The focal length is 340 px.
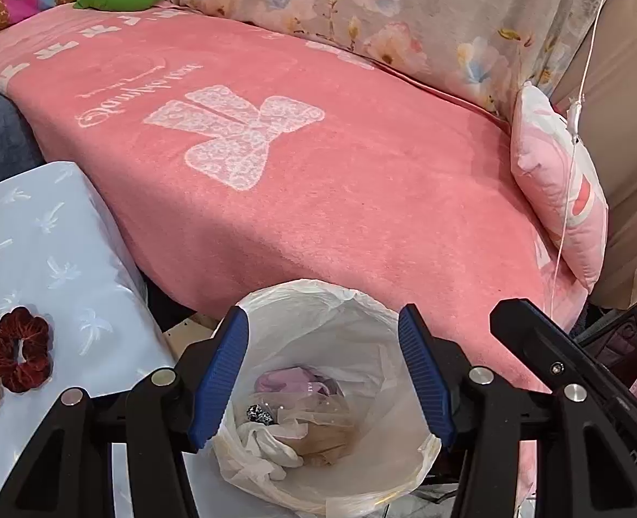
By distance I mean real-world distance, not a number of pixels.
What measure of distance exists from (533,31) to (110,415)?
92.7 cm

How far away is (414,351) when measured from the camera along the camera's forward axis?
4.13 inches

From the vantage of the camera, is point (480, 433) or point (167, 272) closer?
point (480, 433)

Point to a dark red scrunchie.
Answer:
(20,349)

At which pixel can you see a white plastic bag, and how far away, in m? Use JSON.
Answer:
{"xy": [345, 337], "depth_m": 0.426}

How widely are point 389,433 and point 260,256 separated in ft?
0.882

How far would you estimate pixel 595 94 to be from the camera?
1.792ft

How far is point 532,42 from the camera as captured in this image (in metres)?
0.550

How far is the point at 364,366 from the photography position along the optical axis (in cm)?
43.9

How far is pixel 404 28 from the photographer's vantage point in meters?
0.679

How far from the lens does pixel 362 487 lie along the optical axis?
29.0cm

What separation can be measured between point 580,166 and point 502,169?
17.8 cm

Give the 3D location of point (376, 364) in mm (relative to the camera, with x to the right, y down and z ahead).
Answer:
(75, 138, 419)

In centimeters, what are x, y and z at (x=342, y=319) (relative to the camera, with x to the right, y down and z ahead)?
(2.9, 7.3, 40.0)

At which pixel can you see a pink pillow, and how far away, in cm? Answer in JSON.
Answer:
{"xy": [561, 185], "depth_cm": 47.3}

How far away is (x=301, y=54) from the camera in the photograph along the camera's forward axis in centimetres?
70.4

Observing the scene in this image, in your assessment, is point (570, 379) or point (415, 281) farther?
point (415, 281)

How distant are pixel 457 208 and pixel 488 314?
183 millimetres

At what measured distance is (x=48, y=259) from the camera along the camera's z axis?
29.6cm

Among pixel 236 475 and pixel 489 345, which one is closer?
pixel 236 475
